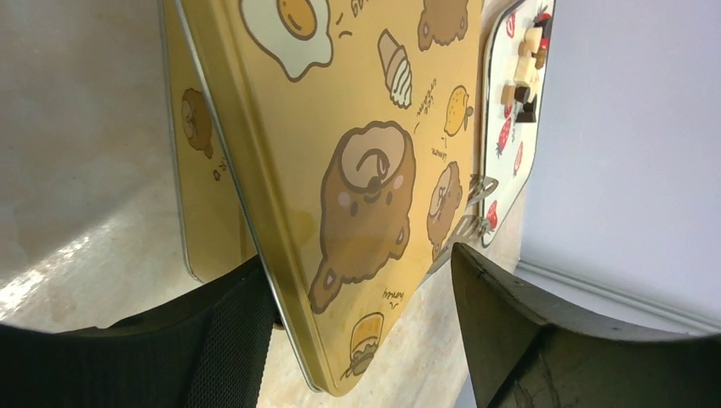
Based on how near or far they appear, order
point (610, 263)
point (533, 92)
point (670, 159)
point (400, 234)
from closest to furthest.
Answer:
point (400, 234), point (533, 92), point (670, 159), point (610, 263)

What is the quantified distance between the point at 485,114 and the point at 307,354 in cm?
38.4

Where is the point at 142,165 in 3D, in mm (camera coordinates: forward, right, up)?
(152, -94, 16)

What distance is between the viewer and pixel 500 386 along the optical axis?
0.313ft

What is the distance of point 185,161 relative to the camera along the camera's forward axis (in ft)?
0.517

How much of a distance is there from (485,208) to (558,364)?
545mm

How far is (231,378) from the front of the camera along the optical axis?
0.093 metres

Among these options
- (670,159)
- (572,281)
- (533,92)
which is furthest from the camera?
(572,281)

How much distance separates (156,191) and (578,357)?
164mm

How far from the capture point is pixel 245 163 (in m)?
0.091

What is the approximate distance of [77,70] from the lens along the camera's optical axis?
0.126 metres

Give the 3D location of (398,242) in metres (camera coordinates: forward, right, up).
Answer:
(0.159, 0.014, -0.017)

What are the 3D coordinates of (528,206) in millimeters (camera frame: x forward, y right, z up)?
(894, 395, -5)

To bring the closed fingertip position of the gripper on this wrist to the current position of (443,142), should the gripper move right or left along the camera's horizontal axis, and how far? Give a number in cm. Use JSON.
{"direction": "right", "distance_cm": 4.0}

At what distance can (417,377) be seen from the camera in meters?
0.540

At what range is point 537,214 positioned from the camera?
89.8 centimetres

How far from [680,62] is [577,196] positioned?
0.329m

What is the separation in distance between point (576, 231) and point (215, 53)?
3.147ft

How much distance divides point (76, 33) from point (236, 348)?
0.390ft

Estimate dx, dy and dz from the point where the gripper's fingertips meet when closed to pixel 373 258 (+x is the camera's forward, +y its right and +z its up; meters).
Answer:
(-0.007, 0.003, -0.002)

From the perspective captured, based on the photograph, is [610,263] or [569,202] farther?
[610,263]

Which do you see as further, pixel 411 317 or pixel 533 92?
pixel 533 92

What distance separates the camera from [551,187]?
2.678ft

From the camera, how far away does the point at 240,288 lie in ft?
0.324

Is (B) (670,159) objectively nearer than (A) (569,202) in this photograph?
Yes

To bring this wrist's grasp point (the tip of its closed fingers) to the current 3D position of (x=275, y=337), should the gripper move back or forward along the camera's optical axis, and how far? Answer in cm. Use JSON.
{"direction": "forward", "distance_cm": 10.5}

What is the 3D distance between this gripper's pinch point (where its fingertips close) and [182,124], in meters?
0.093
